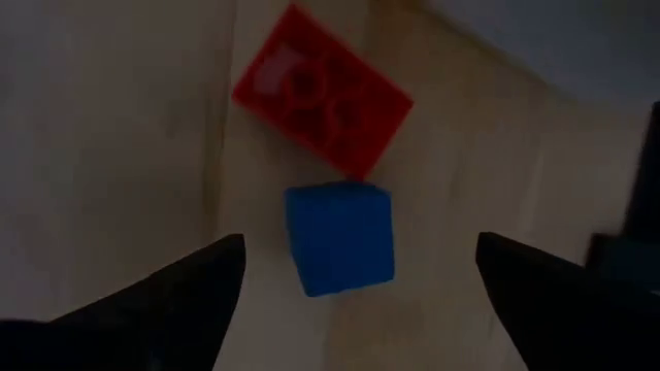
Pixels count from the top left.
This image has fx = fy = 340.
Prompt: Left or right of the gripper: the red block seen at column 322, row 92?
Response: For the red block seen at column 322, row 92, it's left.

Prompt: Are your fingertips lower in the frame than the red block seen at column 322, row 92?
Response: Yes.

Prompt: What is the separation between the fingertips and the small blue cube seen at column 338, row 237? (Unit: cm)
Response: Distance is 1.0 centimetres.

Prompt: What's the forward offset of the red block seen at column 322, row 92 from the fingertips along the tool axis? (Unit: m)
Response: I'd say 0.011 metres.

